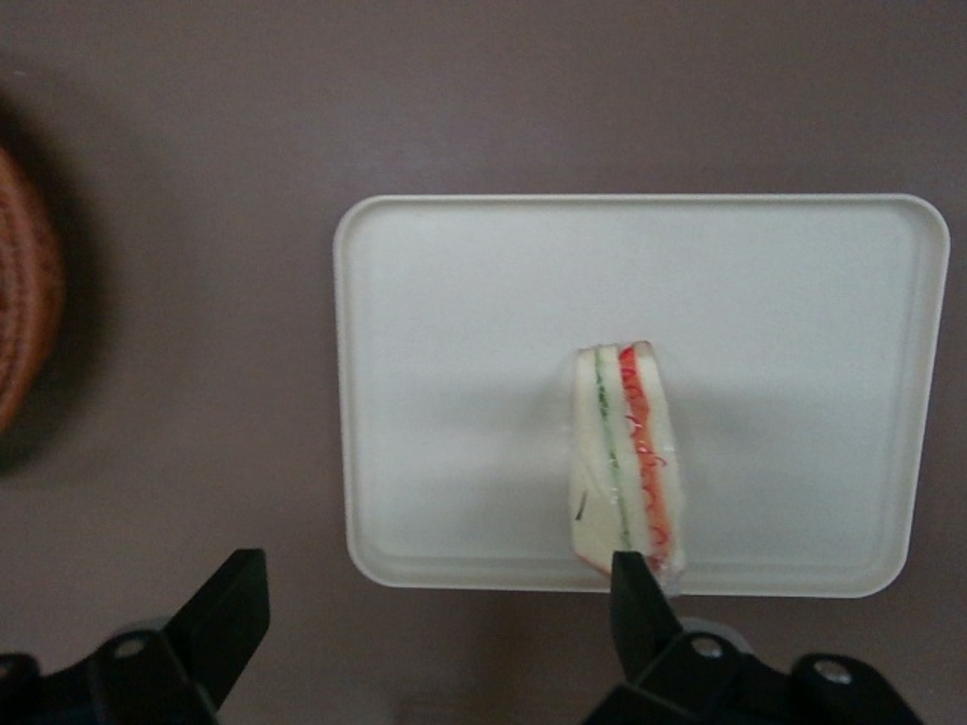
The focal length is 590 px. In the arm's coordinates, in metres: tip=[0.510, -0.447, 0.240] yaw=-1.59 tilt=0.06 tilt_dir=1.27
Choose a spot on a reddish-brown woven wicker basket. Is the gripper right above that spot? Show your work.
Reddish-brown woven wicker basket: pixel (24, 302)
Where the gripper would land: (487, 396)
Error right in the image ≈ -0.265 m
Error up in the image ≈ 0.068 m
Image right, in the arm's axes = (cos(yaw), sin(yaw)) = (cos(-1.59), sin(-1.59)) = (-0.019, -1.000)
Image up, in the arm's axes = (-sin(yaw), cos(yaw)) = (1.000, -0.019)
Move = error right * image right + error up * image up = -0.265 * (-0.019, -1.000) + 0.068 * (1.000, -0.019) = (0.073, 0.264) m
New position = tip + move = (0.510, -0.447) + (0.073, 0.264) = (0.583, -0.183) m
Distance to move = sqrt(0.073^2 + 0.264^2) = 0.274 m
Lined up (within 0.02 m)? 0.274 >= 0.02, so no
